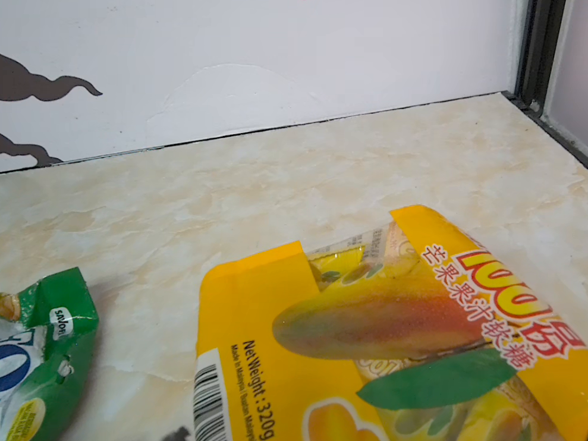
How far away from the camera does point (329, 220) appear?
315 mm

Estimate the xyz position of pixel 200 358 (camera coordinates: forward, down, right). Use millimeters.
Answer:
(169, 50, -34)

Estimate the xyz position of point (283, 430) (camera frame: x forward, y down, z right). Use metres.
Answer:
(0.137, 0.066, -0.002)

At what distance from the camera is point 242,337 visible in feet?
0.566

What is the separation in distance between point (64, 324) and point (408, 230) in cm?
20.5

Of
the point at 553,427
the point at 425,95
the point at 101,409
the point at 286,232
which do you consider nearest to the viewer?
the point at 553,427

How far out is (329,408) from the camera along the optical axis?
0.139 metres

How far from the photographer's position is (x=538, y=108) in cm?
44.0

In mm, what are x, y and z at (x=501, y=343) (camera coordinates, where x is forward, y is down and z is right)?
(140, 44, 80)

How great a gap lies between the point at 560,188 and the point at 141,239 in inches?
13.15

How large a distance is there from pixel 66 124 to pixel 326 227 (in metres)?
0.333

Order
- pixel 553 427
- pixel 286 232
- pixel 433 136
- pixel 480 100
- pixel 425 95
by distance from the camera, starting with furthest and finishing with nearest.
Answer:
pixel 425 95 > pixel 480 100 > pixel 433 136 > pixel 286 232 > pixel 553 427

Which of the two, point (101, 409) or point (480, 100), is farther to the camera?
point (480, 100)

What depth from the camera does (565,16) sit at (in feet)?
1.257

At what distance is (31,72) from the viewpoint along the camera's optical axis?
0.469m

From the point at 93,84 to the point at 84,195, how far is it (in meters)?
0.132

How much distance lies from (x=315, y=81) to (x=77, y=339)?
335 millimetres

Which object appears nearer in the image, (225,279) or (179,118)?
(225,279)

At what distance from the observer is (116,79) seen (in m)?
0.472

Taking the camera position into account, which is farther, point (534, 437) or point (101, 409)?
point (101, 409)

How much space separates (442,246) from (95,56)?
1.363 feet

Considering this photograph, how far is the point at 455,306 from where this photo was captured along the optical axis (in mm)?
159

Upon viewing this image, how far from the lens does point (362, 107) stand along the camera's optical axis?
486 mm
